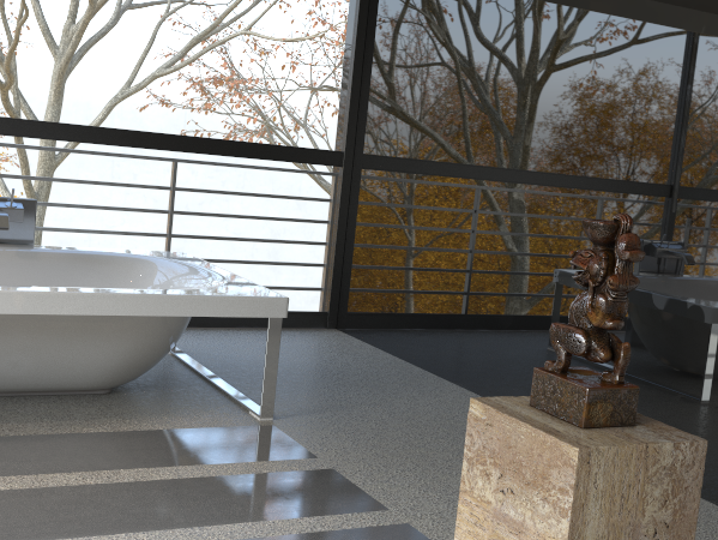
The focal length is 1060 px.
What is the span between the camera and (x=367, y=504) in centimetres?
343

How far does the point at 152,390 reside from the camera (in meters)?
4.62

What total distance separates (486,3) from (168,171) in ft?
10.5

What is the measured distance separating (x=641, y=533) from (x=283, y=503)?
5.76 ft

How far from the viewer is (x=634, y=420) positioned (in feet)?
6.17

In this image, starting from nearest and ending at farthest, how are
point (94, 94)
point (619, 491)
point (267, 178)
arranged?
point (619, 491) → point (94, 94) → point (267, 178)

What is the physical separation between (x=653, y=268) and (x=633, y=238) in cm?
235

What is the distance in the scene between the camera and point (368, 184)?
245 inches

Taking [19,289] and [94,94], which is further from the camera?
[94,94]

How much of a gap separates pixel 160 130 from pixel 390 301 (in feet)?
8.25

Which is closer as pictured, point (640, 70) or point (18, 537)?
point (18, 537)

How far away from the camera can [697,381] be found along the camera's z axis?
12.6ft

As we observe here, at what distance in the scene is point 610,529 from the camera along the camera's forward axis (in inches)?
69.3

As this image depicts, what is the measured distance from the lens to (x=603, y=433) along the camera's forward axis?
181 centimetres

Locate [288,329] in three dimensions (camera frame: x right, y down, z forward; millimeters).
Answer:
(-419, 354, 6378)

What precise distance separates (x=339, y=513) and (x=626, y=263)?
176 cm

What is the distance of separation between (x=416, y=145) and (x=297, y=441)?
2.20 metres

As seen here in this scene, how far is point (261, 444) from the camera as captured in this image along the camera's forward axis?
3.98 m

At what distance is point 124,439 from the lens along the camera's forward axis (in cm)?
388

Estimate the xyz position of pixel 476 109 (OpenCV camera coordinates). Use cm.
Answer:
(58, -79, 523)

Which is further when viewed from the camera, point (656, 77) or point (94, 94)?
point (94, 94)

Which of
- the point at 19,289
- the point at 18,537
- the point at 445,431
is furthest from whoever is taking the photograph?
the point at 445,431

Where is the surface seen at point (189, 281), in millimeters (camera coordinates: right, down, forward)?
(-756, 51, 4816)
